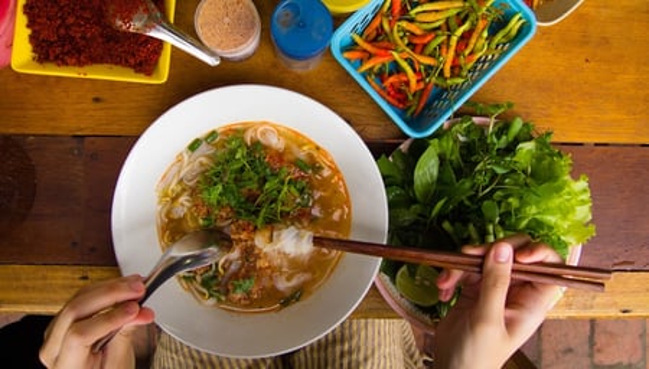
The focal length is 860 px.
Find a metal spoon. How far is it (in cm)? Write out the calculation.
Location: (180, 263)
Opposite edges: (93, 345), (219, 231)
Size in the image = √((219 - 93)² + (345 - 231)²) = 170 px
Real size ≈ 13.5 cm
Distance from the camera = focal length × real size / size in the image = 860 × 13.5 / 170 = 68.3 cm
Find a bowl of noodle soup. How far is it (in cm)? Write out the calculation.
Location: (261, 238)
Opposite edges: (201, 94), (302, 345)
Size in the image = √((302 - 201)² + (345 - 94)²) = 271 px
Real size ≈ 22.6 cm
Distance from the camera = focal length × real size / size in the image = 860 × 22.6 / 271 = 71.7 cm
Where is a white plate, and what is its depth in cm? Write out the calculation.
Location: (217, 319)
Opposite edges: (199, 94), (297, 348)
Size in the image = √((297 - 199)² + (348 - 94)²) = 272 px
Real size ≈ 22.2 cm
Distance from the camera = focal length × real size / size in the image = 860 × 22.2 / 272 = 70.2 cm
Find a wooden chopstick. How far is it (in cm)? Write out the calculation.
Location: (475, 263)
Opposite edges: (313, 242), (607, 277)
Size in the image = √((607 - 313)² + (277 - 242)²) = 296 px
Real size ≈ 21.5 cm
Distance from the camera = focal length × real size / size in the image = 860 × 21.5 / 296 = 62.5 cm
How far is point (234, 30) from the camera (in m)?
0.706
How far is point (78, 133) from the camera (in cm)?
73.3
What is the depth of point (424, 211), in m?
0.705
